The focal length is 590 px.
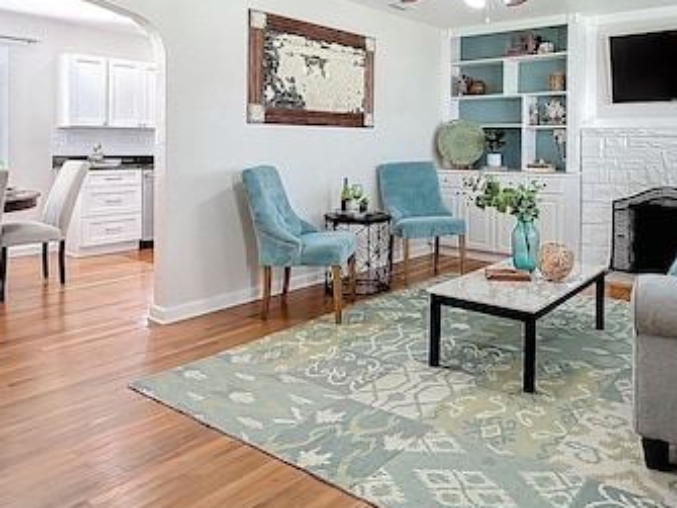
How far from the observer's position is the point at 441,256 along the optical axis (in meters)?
6.41

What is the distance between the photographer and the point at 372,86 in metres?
5.58

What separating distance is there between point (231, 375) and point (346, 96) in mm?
2950

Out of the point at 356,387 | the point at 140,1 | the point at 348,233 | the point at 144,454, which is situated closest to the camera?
the point at 144,454

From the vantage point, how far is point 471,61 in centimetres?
621

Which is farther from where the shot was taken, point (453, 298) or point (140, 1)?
point (140, 1)

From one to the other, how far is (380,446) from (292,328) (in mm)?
1649

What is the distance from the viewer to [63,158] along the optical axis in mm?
7105

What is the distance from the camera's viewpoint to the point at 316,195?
525 centimetres

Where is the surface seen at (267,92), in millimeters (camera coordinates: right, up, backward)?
(-539, 1288, -4647)

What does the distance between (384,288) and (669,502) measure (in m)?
3.11

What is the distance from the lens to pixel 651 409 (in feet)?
7.05

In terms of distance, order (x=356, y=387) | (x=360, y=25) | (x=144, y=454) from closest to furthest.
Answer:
1. (x=144, y=454)
2. (x=356, y=387)
3. (x=360, y=25)

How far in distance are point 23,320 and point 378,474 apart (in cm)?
309

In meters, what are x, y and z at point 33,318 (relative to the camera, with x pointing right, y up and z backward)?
(-2.05, -0.41, -4.44)

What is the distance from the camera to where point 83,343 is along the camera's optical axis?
392cm

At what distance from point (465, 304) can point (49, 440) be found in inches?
75.9

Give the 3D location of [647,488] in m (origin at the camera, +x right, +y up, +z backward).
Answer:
(1.10, -0.82, -2.11)

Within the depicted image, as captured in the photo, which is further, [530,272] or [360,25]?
[360,25]

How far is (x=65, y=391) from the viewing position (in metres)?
3.19

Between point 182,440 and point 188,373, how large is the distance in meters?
0.73

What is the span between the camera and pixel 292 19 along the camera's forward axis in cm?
472

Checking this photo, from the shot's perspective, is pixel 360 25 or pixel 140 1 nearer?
pixel 140 1
